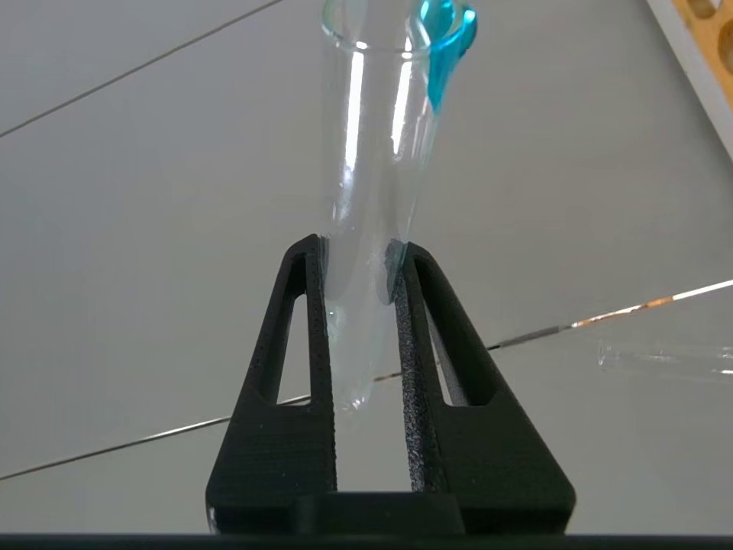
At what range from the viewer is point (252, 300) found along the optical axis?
0.455 meters

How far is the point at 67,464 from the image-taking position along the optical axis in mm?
463

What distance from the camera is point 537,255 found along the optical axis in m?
0.421

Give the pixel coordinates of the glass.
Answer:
(365,192)

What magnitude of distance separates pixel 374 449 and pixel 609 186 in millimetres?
290

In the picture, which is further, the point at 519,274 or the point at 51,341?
the point at 51,341

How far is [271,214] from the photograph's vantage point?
461 mm

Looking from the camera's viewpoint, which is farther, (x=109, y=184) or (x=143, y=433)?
(x=109, y=184)

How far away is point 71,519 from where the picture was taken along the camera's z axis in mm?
455

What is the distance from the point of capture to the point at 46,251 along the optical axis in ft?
1.617

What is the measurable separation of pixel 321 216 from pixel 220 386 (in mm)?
184

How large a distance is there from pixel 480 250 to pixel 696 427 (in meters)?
0.198

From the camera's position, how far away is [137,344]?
46.7cm

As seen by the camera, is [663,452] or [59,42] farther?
[59,42]

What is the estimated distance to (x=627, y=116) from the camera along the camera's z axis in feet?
1.391

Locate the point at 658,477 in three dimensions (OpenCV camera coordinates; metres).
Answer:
(0.208, 0.145, 0.376)

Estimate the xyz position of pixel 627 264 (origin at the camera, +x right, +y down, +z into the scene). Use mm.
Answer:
(202, -8, 406)

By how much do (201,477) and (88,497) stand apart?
0.123m
